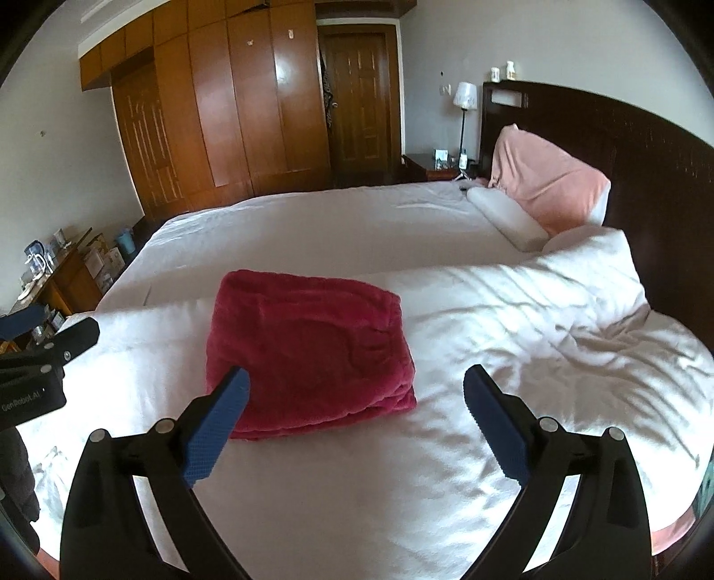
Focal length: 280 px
distance the surface at (x=298, y=230) to the surface at (x=249, y=133)	2073 millimeters
distance the surface at (x=375, y=374) to the surface at (x=151, y=198)	3684 millimeters
distance the surface at (x=299, y=85) to the surface at (x=502, y=103)	1976 millimeters
